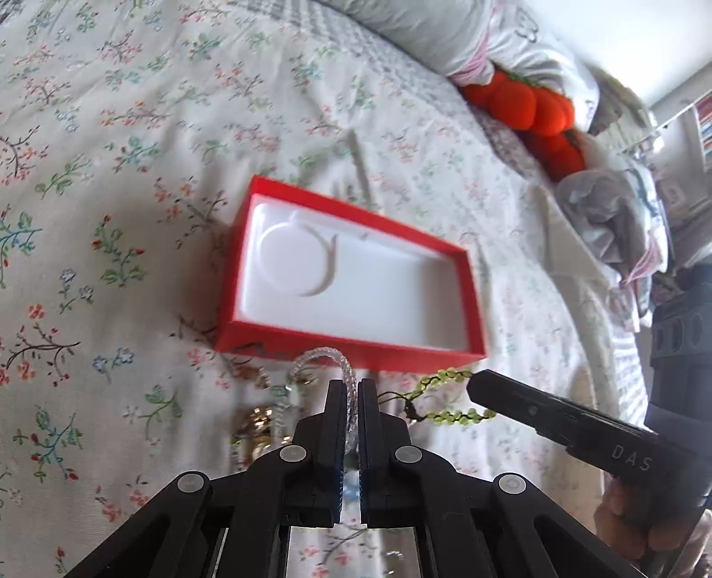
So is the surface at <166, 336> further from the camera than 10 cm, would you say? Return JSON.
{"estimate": true}

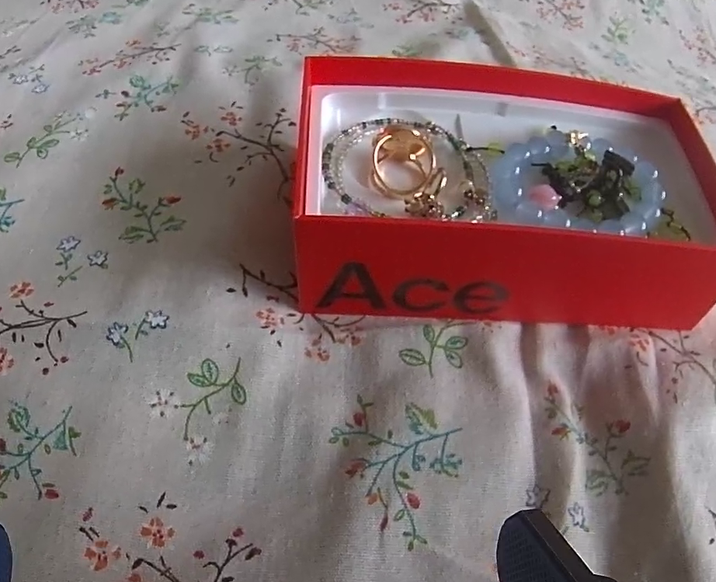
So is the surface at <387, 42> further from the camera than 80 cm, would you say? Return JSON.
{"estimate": false}

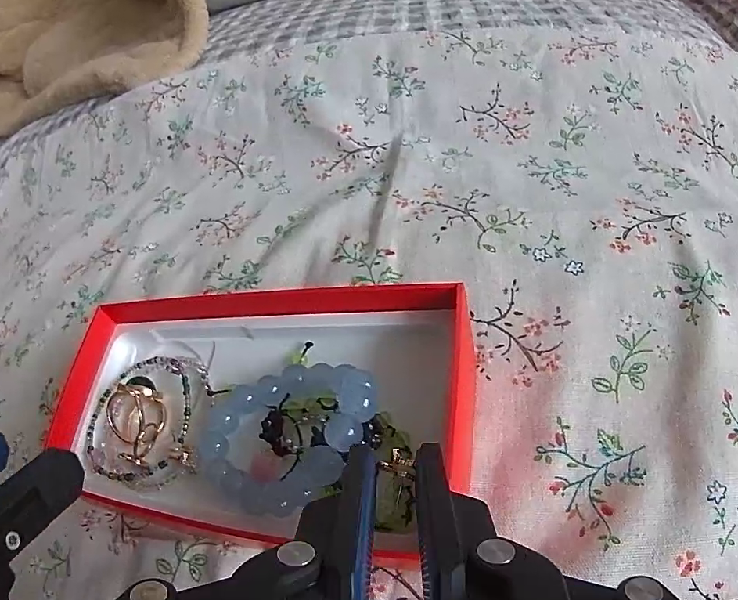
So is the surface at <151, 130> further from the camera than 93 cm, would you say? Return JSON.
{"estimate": false}

